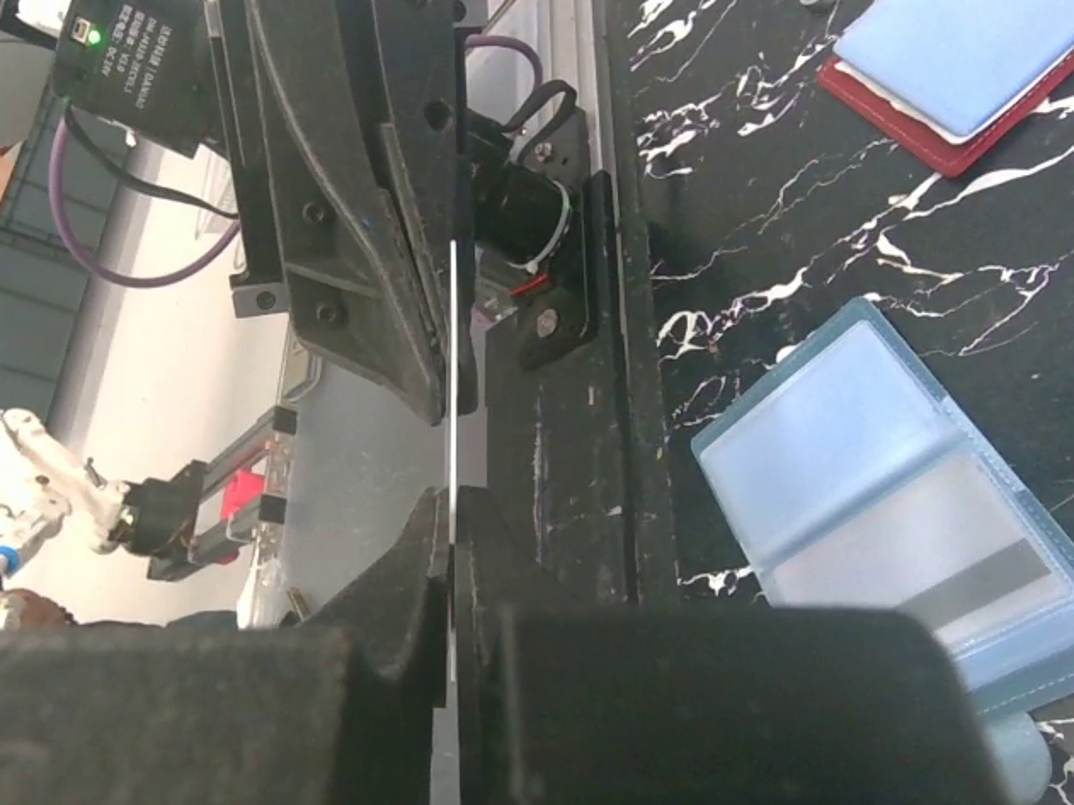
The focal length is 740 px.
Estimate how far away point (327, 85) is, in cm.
18.6
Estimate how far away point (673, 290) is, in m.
0.412
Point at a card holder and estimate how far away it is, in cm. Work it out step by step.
Position in the image: (882, 514)
Opposite edges: (761, 381), (1035, 707)
Span in pixels = √((1035 - 761)² + (707 - 381)²) = 426 px
Physical span ≈ 15.5 cm
Depth = focal length × physical span / span in pixels = 740 × 15.5 / 426 = 26.9 cm
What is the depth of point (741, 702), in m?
0.031
